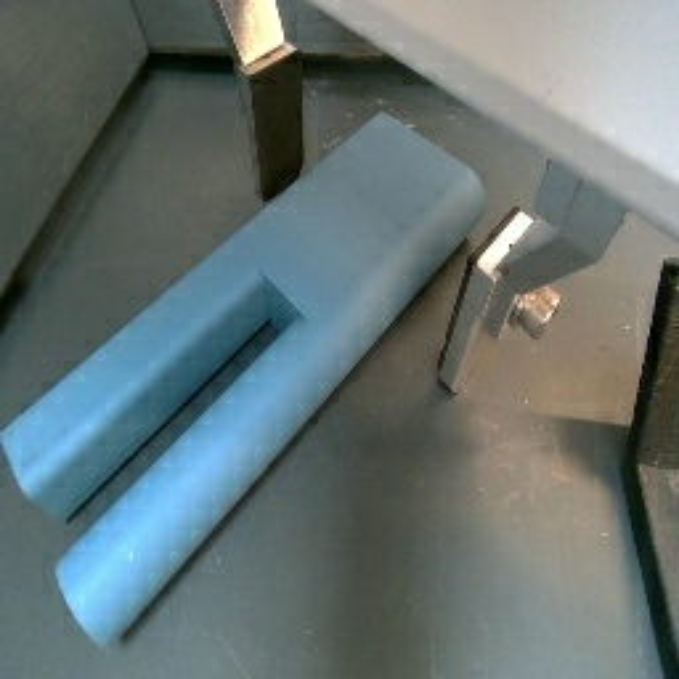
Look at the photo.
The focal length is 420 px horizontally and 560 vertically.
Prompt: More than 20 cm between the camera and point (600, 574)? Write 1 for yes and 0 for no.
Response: 0

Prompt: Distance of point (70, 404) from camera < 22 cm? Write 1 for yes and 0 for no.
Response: 1

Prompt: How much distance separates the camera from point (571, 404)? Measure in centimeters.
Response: It's about 12.6 cm away.

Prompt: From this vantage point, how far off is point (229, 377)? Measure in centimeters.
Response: Roughly 13.4 cm.

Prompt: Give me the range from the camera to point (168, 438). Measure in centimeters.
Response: I'd say 12.5 cm.

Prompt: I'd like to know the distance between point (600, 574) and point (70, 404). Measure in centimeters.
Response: 14.2 cm

